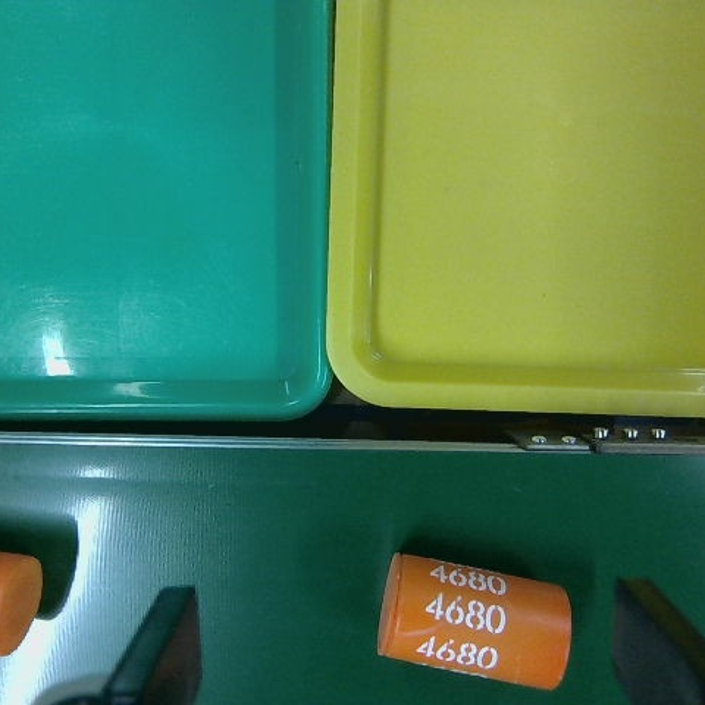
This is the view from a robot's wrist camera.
In this image, the green tray @ [105, 169] sits on the gripper's left.
Distance from the claw tips to the orange cylinder @ [451, 616] is estimated at 0.17 metres.
With the gripper as reference, the yellow tray @ [575, 184] sits to the right.
The forward distance from the fingertips along the gripper's axis to the green tray @ [105, 169] is 0.25 metres.
For the fingertips to be even with the yellow tray @ [575, 184], the arm must advance 0.25 metres.
To line the gripper up with the green tray @ [105, 169] in its own frame, it must move 0.14 metres up.
